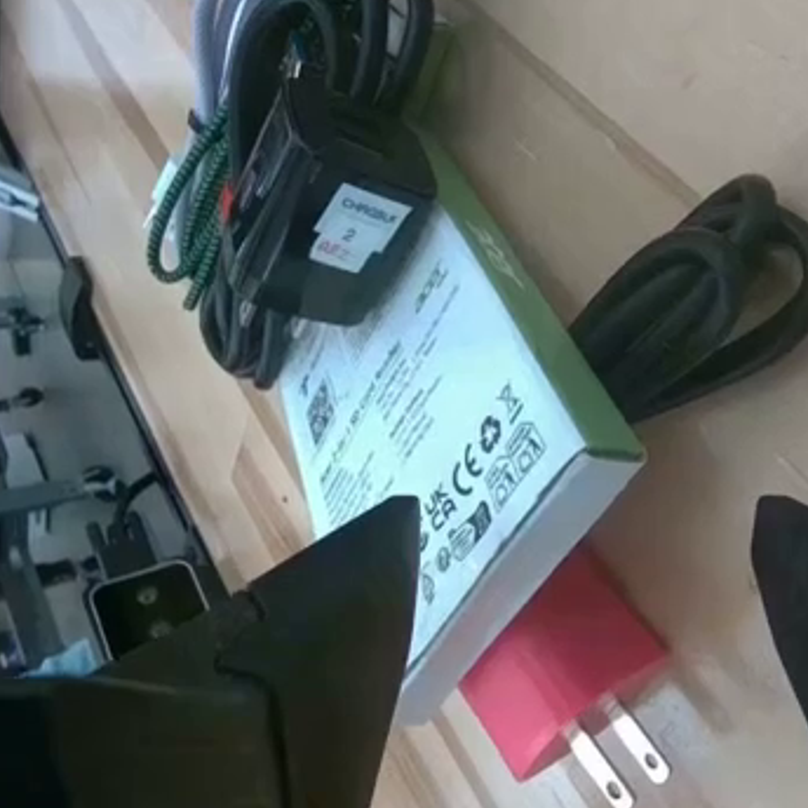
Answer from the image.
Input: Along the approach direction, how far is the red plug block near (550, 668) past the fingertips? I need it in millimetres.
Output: 25 mm
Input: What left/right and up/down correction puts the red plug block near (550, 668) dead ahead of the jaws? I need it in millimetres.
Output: 4 mm to the left, then 47 mm down
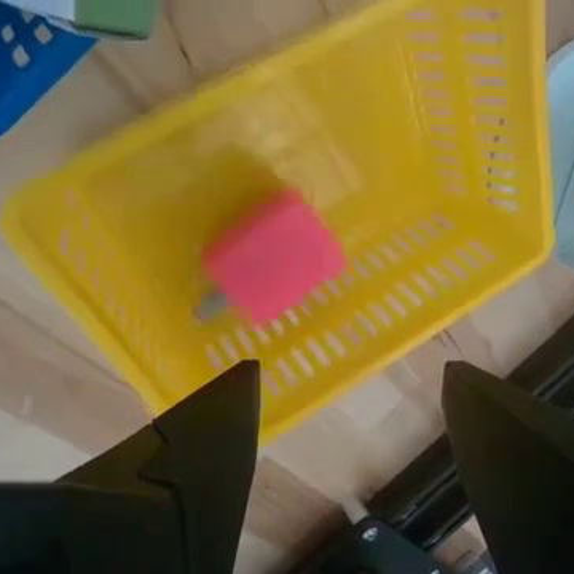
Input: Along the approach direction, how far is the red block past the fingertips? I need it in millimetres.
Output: 64 mm
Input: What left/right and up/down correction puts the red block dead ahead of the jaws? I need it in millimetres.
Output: 22 mm to the left, then 5 mm up
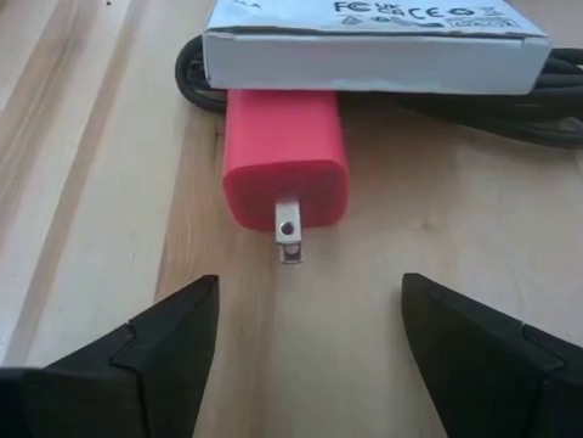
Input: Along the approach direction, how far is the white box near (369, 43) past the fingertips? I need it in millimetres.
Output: 9 mm
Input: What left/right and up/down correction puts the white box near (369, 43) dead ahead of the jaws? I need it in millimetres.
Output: 13 mm to the right, then 63 mm up
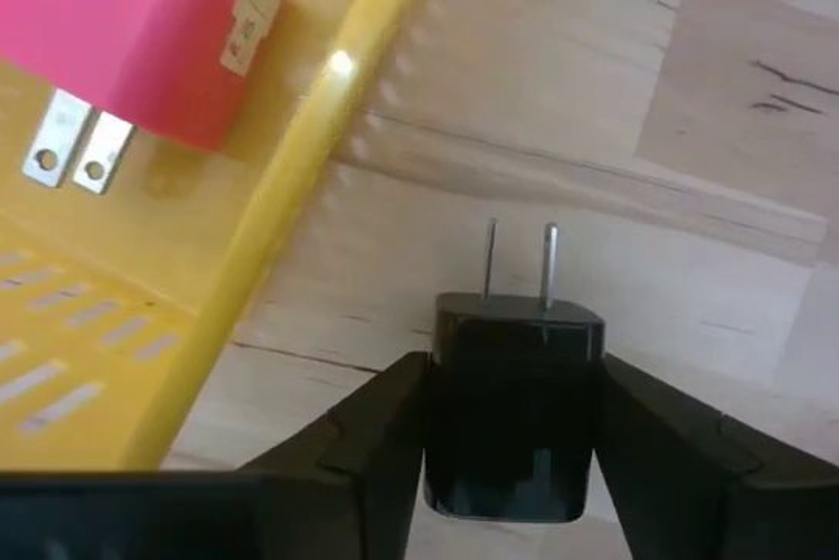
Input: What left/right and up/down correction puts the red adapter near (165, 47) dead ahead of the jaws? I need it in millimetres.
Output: 57 mm to the left, then 63 mm up
